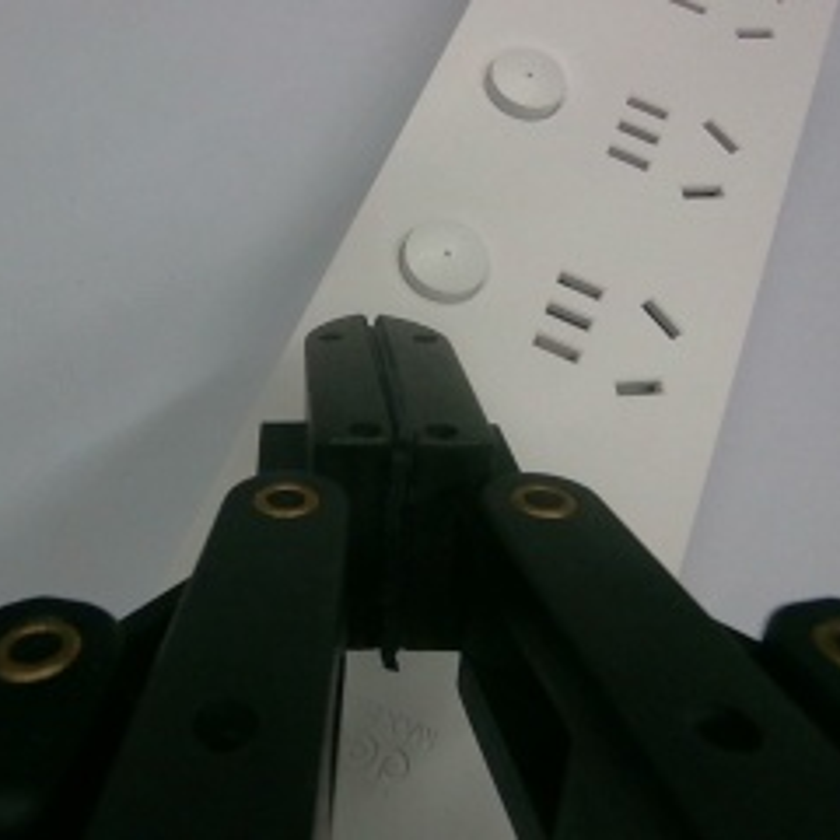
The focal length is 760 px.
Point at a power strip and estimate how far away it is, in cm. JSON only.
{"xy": [561, 225], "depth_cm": 13.3}
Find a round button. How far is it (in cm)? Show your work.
Pixel: (446, 253)
Opposite edges: (404, 241), (486, 282)
Span in the image = √((486 − 404)² + (282 − 241)²) = 92 px
Physical span ≈ 1.5 cm
Depth = focal length × physical span / span in the image = 760 × 1.5 / 92 = 12.4 cm
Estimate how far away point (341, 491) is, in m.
0.078
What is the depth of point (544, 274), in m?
0.130
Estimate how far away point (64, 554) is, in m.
0.135
